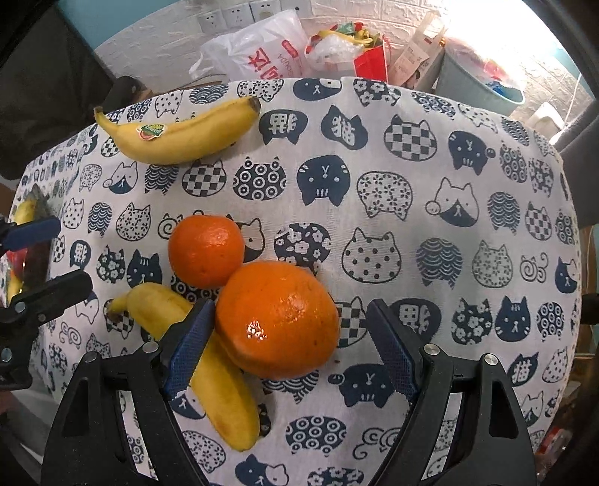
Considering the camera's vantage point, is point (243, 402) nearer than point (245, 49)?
Yes

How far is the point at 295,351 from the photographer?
0.308 feet

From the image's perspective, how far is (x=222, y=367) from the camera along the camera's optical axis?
0.377ft

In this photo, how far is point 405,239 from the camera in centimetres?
14.5

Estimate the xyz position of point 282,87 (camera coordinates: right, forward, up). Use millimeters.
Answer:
(-6, 163, 130)

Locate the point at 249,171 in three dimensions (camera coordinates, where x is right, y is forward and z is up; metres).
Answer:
(-0.031, 0.168, 0.054)

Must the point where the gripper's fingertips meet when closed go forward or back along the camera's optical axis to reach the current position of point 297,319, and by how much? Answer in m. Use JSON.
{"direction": "back", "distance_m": 0.033}

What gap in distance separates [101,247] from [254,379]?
18.7cm

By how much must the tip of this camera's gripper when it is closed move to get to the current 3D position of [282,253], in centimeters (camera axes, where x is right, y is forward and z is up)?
(-0.6, 2.6, 2.9)

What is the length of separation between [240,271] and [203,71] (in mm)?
659

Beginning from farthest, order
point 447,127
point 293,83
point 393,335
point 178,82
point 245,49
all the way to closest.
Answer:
point 178,82 > point 245,49 > point 293,83 > point 447,127 > point 393,335

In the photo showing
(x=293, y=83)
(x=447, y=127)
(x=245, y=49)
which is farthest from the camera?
(x=245, y=49)

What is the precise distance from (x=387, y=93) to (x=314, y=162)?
0.086 meters

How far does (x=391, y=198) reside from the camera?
5.96 inches

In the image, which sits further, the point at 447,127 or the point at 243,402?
the point at 447,127

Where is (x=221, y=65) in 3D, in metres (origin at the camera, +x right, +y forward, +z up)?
(-0.181, 0.463, 0.470)

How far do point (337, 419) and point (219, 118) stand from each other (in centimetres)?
21.9

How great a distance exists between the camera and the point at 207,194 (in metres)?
0.173

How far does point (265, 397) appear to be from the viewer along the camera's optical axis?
130 millimetres

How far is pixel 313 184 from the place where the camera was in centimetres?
15.4

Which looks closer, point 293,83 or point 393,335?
point 393,335

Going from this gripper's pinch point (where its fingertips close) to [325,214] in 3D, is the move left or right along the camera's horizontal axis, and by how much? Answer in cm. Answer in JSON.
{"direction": "right", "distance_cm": 2.3}

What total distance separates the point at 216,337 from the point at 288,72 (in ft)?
2.045

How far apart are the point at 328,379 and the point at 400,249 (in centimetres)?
9.9

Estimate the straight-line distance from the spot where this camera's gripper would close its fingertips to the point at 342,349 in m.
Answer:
0.046

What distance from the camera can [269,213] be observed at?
0.162 meters

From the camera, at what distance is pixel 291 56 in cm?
45.7
